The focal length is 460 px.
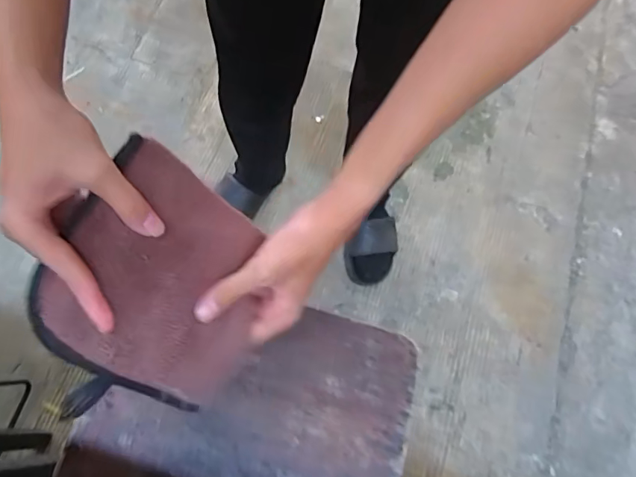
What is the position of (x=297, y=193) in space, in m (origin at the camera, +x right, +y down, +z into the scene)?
(-0.053, -0.111, 1.129)

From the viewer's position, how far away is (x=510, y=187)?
1.15 m

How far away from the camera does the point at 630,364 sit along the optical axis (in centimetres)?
100.6

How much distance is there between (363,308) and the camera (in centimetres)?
99.0

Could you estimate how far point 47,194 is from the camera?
25.9 centimetres

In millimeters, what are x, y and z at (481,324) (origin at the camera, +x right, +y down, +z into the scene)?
(348, 184, 1011)

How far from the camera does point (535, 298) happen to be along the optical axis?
1053mm

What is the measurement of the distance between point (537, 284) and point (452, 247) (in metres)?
0.20

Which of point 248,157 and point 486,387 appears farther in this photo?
point 486,387

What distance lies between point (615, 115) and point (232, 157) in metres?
1.00

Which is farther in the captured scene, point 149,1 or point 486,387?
point 149,1

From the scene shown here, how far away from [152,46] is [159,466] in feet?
3.72

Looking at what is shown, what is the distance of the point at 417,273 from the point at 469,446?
358 millimetres

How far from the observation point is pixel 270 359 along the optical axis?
449mm

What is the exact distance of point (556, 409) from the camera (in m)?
0.96

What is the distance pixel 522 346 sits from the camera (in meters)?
1.00

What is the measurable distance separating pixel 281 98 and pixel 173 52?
600mm

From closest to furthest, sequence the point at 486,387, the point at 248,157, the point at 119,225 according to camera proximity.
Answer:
the point at 119,225 < the point at 248,157 < the point at 486,387

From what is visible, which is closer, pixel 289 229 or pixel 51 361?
pixel 289 229

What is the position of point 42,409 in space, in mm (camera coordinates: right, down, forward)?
(-548, 340, 857)

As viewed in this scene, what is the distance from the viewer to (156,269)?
316 millimetres

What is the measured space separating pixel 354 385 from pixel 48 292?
292 millimetres

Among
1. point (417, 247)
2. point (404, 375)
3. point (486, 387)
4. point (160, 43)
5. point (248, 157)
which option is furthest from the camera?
point (160, 43)
